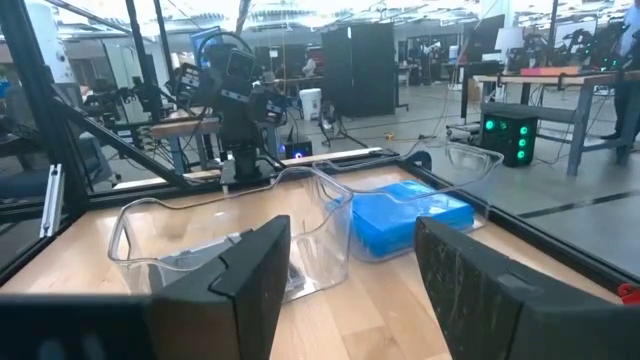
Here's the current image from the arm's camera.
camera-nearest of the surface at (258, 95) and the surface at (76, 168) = the surface at (258, 95)
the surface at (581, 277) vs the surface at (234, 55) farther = the surface at (234, 55)
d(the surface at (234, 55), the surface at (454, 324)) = 583 mm
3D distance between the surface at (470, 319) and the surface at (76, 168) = 801 mm
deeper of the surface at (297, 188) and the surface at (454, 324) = the surface at (297, 188)
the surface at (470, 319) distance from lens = 75 mm
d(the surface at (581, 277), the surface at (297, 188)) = 511 mm
